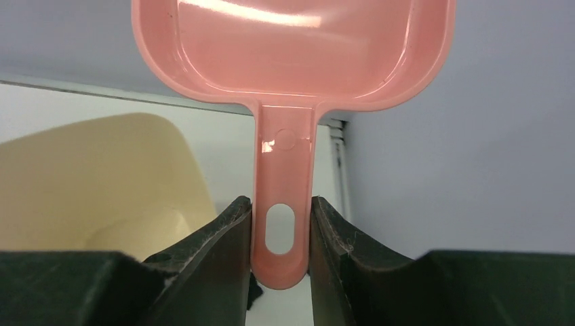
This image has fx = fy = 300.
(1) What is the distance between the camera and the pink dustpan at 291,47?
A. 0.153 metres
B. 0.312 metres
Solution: A. 0.153 metres
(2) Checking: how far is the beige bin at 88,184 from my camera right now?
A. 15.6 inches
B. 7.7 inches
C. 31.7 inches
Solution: A. 15.6 inches
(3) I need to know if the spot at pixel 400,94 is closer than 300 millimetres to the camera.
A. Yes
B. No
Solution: A. Yes
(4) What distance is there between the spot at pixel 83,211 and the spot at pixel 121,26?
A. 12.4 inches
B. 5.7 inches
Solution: A. 12.4 inches
